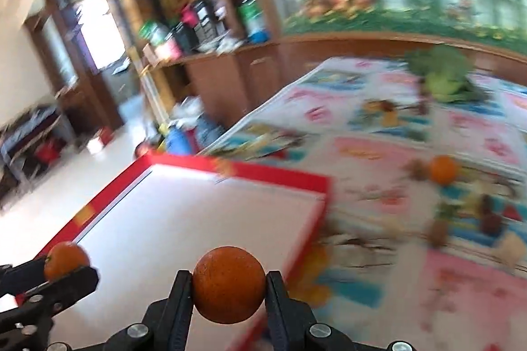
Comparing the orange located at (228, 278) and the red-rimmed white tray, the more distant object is the red-rimmed white tray.
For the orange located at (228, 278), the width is 1.2 inches.
